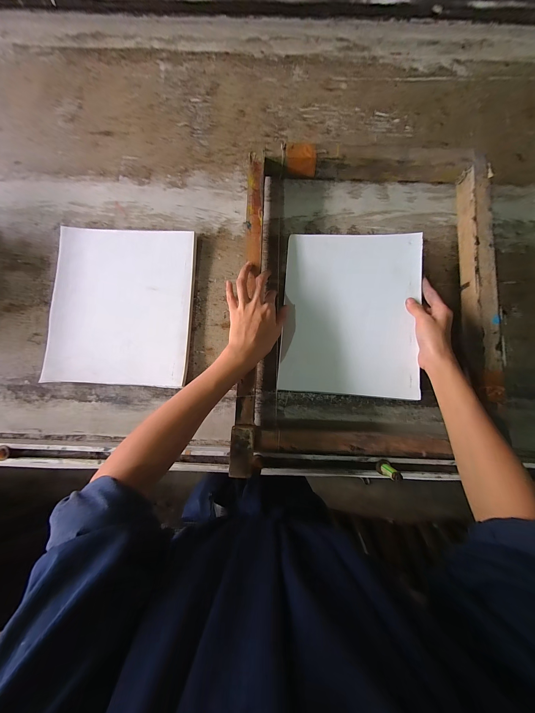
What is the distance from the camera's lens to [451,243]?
0.441 meters

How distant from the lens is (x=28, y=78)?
0.488 m

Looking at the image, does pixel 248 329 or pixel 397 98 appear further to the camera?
pixel 397 98

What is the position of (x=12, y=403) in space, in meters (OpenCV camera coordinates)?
(-0.427, 0.079, 0.408)

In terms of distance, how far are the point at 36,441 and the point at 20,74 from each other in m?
0.720

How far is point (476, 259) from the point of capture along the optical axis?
1.294ft

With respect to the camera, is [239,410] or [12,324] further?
[12,324]

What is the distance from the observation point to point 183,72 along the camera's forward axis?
0.488 meters

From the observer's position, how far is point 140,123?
472mm

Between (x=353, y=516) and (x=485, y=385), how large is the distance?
3.496ft

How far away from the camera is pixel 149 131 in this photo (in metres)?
0.473

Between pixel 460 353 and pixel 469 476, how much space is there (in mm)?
203

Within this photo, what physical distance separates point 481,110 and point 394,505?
53.50 inches

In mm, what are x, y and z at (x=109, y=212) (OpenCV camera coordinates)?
(-291, -266, 450)

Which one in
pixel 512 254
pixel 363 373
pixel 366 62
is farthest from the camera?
pixel 366 62

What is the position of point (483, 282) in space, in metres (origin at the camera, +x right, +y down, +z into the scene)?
(0.339, -0.116, 0.384)

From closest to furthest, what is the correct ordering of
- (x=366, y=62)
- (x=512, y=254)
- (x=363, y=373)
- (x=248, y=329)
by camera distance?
1. (x=248, y=329)
2. (x=363, y=373)
3. (x=512, y=254)
4. (x=366, y=62)

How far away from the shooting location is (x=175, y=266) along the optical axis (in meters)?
0.428

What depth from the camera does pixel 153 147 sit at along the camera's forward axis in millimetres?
469

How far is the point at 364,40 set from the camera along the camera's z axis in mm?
497

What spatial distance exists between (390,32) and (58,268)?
2.636 ft

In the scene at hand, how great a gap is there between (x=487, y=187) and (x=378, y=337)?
1.011ft
